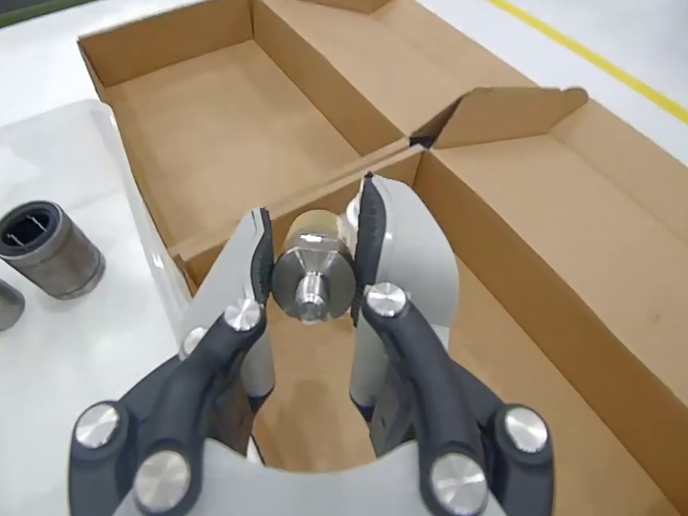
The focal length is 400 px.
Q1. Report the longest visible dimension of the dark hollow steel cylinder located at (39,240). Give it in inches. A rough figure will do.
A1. I make the dark hollow steel cylinder located at (39,240) about 3 inches.

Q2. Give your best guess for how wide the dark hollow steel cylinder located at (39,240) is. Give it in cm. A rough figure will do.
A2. It's about 5 centimetres across.

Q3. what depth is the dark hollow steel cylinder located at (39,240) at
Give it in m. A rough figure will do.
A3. Looks like 0.27 metres.

